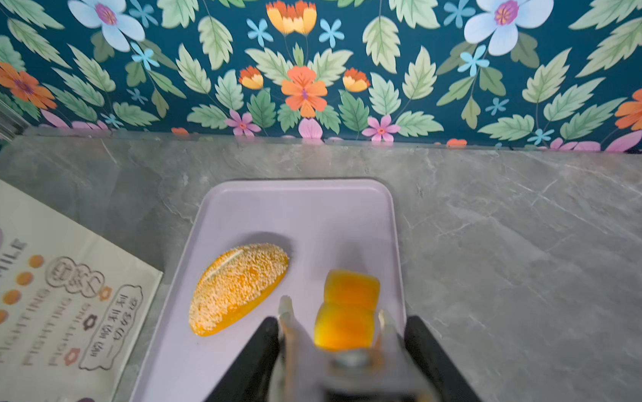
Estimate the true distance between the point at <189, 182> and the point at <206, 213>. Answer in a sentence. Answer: distance from the point at <189, 182> to the point at <206, 213> is roughly 7.2 cm
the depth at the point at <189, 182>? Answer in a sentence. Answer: The point at <189, 182> is at a depth of 41.3 cm.
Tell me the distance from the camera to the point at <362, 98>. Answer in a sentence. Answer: The image puts the point at <362, 98> at a depth of 37.6 cm.
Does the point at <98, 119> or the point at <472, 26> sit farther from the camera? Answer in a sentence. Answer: As for the point at <98, 119> and the point at <472, 26>, the farther away is the point at <98, 119>.
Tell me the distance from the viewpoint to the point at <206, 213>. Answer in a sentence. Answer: By my estimate, the point at <206, 213> is 37.5 cm from the camera.
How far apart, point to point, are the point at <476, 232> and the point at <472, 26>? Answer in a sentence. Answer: The Euclidean distance from the point at <476, 232> to the point at <472, 26> measures 23.6 cm.
